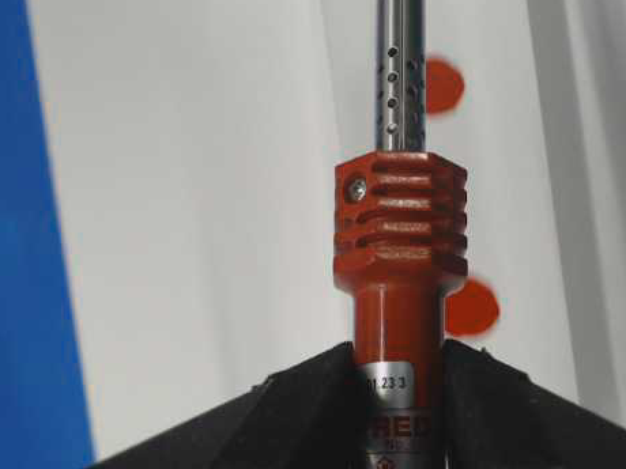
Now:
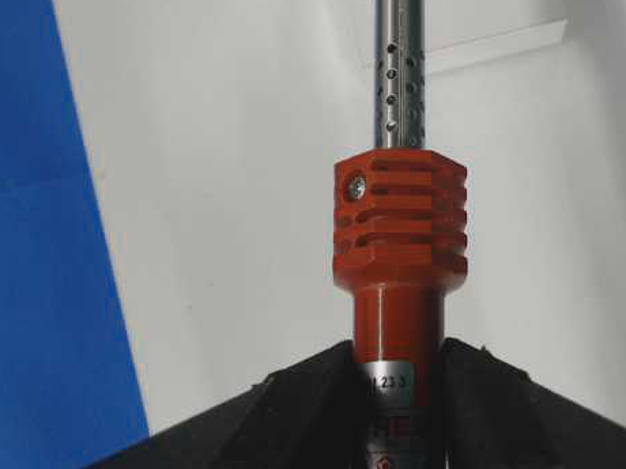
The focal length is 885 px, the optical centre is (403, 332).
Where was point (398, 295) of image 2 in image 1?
moved
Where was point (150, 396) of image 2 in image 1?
out of view
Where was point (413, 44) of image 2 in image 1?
moved
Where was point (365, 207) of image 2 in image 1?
moved
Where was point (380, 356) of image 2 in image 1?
moved
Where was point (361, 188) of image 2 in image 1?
moved
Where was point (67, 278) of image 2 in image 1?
out of view
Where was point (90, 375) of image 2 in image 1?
out of view
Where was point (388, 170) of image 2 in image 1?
moved
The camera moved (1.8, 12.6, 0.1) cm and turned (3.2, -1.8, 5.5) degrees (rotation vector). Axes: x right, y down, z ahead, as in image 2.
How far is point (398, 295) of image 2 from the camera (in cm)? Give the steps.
Match in image 1: it moved, so can't triangulate
Depth by eye: about 15.2 cm
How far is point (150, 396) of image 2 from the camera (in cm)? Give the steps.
Match in image 1: out of view, so can't triangulate
Depth by eye: about 24.9 cm
